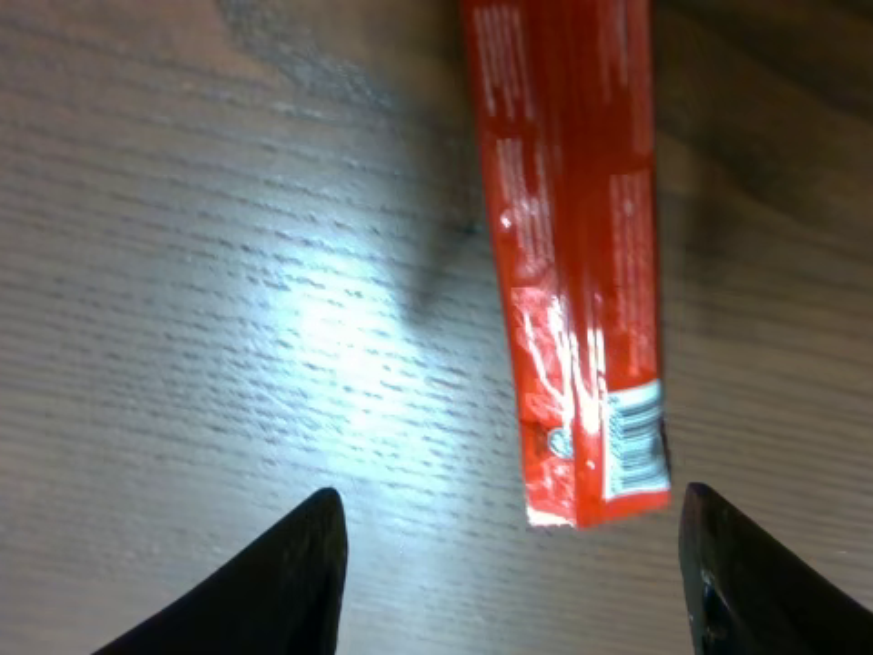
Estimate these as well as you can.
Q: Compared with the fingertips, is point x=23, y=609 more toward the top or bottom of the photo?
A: bottom
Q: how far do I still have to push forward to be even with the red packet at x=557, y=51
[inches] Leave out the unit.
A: 1.1
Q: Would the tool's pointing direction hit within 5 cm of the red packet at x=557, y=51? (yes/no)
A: no
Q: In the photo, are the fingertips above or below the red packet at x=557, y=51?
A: below
